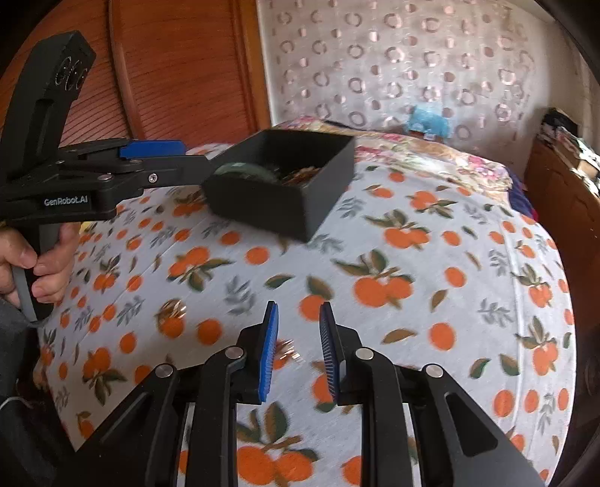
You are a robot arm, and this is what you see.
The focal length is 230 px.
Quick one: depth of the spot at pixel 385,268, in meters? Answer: That's 0.174 m.
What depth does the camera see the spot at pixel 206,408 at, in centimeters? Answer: It's about 5.0 cm away.
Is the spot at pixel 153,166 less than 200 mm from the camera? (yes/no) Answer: Yes.
